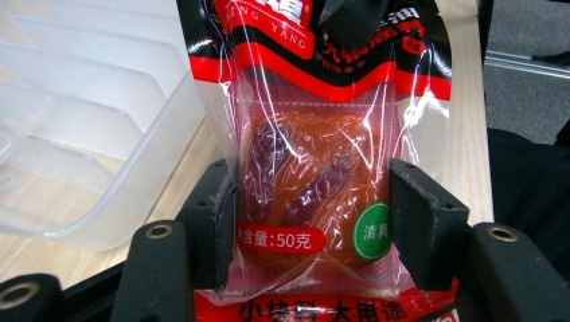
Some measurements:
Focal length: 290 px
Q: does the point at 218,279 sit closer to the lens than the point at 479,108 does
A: Yes
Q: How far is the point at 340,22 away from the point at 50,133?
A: About 235mm
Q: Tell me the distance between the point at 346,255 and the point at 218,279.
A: About 37mm
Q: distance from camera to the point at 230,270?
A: About 86mm
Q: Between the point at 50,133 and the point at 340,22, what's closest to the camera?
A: The point at 340,22
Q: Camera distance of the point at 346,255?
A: About 85mm
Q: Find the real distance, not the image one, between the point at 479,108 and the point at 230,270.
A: About 217mm
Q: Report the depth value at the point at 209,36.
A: About 87mm
